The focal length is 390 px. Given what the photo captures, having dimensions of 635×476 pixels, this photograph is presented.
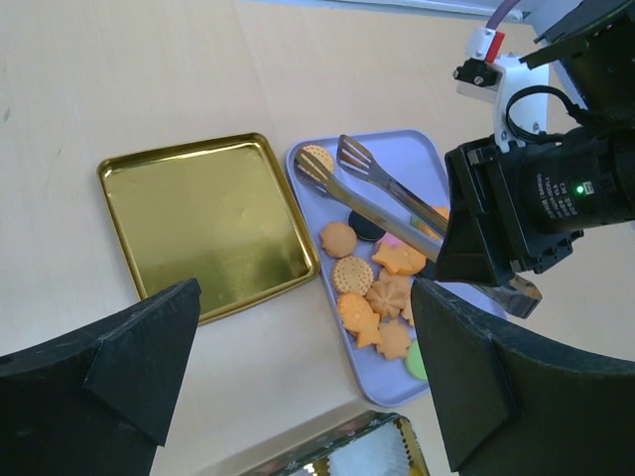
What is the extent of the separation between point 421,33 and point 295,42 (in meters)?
0.228

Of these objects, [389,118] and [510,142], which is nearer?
[510,142]

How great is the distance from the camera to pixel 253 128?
17.36 inches

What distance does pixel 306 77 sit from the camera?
492 mm

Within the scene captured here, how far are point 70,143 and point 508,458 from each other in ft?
1.371

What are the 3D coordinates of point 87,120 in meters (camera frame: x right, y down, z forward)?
(-0.226, -0.120, 0.374)

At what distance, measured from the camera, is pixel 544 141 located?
0.258 m

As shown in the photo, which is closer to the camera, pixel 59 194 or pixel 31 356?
pixel 31 356

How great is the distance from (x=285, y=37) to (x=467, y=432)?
0.518 meters

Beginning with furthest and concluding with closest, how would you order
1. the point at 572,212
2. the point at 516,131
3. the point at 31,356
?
the point at 516,131, the point at 572,212, the point at 31,356

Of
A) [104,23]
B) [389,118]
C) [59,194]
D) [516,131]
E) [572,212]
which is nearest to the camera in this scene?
[572,212]

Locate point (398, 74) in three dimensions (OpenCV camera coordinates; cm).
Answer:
(11.2, -24.3, 55.7)

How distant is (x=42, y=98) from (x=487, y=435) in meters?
0.449

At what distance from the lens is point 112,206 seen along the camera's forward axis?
0.357 metres

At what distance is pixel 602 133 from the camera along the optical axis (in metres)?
0.207

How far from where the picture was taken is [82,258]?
33.7 cm

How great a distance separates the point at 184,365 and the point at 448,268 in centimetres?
23.4

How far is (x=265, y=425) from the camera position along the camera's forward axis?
1.151 ft

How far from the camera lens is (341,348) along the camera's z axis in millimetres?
400

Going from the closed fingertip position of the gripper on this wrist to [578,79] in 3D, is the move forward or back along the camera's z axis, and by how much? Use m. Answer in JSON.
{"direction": "forward", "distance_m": 0.033}

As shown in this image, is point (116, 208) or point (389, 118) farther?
point (389, 118)

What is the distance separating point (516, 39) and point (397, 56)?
0.991 feet

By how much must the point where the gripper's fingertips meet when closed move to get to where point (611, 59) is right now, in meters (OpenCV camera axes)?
(0.134, -0.097, 0.020)

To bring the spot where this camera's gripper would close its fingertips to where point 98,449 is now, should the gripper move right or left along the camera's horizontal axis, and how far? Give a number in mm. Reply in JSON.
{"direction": "left", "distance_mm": 42}

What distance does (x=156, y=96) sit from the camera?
1.339ft

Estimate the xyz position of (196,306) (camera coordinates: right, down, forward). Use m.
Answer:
(-0.047, 0.024, 0.148)

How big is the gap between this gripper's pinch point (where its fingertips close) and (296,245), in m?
0.266
